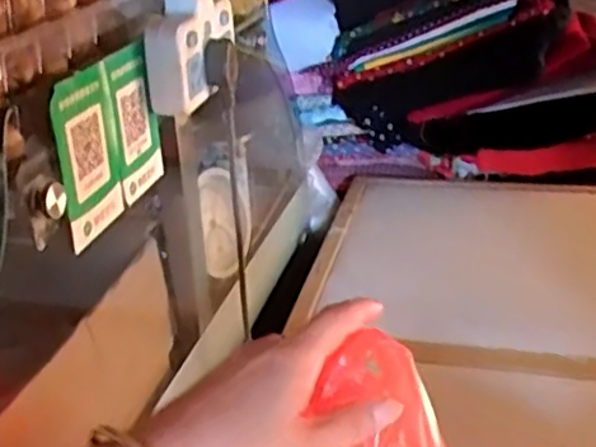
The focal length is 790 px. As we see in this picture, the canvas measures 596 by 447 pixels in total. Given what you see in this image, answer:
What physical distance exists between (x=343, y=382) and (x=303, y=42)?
1.101 metres

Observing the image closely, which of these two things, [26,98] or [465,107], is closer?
[26,98]

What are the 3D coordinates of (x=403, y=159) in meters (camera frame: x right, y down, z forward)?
(0.202, -0.123, 1.520)

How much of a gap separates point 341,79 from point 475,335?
20.98 inches

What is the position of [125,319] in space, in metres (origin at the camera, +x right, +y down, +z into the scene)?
(-0.143, 0.080, 0.657)

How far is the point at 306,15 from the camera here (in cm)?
140.8

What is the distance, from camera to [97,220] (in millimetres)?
595

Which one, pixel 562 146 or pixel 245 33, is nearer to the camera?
pixel 245 33

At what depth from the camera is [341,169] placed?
61.28 inches

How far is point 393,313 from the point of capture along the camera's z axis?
1107 millimetres

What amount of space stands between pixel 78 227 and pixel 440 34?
0.942m

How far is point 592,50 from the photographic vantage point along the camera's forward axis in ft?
4.342

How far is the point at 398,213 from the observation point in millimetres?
1285

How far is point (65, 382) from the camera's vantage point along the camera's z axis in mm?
581

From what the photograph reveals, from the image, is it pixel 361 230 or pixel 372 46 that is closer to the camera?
pixel 361 230

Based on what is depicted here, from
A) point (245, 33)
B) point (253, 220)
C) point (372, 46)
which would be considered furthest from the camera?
point (372, 46)

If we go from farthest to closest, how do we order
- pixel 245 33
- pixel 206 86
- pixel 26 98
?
pixel 245 33
pixel 206 86
pixel 26 98

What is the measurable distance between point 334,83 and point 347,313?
103.0 centimetres

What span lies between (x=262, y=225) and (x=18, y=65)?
0.624 metres

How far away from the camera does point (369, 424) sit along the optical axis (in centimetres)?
37.9

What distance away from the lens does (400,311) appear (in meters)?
1.110

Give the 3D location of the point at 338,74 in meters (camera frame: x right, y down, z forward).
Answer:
(0.071, -0.261, 1.386)

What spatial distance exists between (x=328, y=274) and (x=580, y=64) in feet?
1.909
